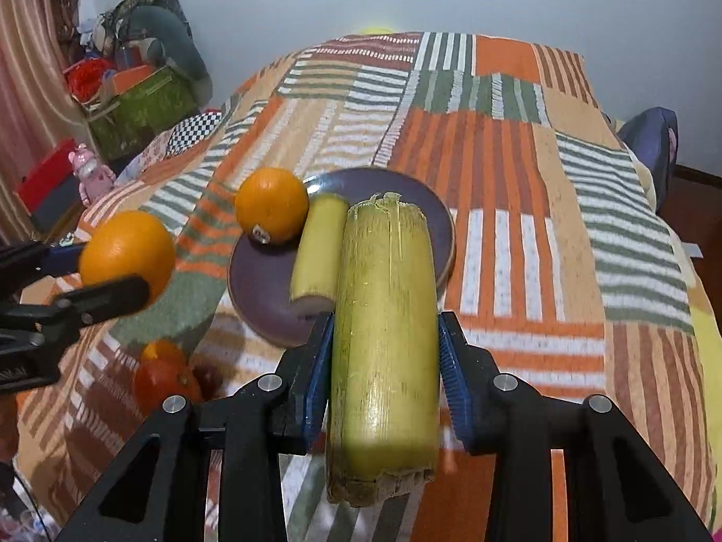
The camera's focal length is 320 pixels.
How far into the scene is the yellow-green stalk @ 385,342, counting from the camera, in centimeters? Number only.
9.4

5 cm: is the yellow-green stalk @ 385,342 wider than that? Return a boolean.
false

